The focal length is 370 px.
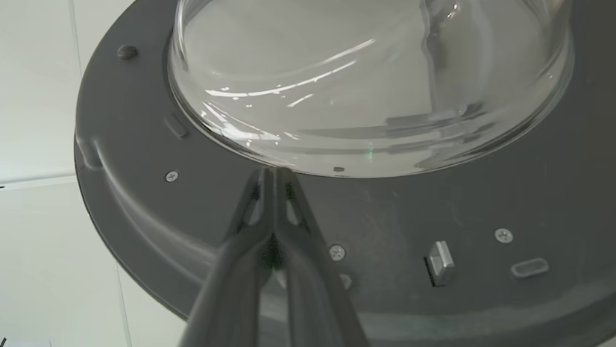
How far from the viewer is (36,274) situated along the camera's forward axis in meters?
0.846

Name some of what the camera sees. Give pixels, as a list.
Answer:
- glass bowl (372,27)

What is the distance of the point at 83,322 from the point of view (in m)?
0.875

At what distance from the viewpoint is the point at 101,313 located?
883mm

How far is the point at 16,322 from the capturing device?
857 millimetres

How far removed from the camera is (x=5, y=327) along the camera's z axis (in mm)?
858

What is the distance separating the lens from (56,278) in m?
0.853

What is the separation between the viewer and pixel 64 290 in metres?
0.858
